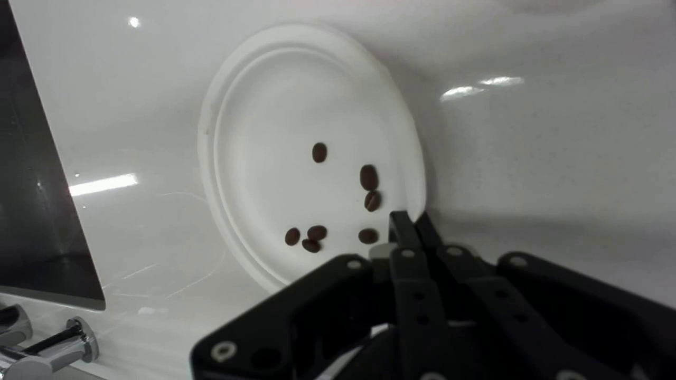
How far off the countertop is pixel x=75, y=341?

Its height is 19 mm.

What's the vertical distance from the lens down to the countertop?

The camera is at 165 mm.

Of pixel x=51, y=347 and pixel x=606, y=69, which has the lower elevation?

It's pixel x=606, y=69.

